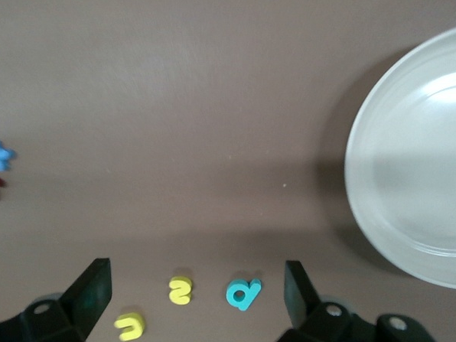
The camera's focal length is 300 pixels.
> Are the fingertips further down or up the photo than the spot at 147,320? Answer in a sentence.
In the photo, the fingertips appear further up.
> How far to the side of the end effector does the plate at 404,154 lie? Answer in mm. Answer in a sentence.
The lateral shift required before the jaws line up with the plate at 404,154 is 160 mm right.
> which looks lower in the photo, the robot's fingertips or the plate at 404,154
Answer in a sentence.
The robot's fingertips are lower in the photo.
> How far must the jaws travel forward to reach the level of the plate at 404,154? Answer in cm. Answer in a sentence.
In the pointing direction, the distance still to close between the jaws and the plate at 404,154 is 7.8 cm.
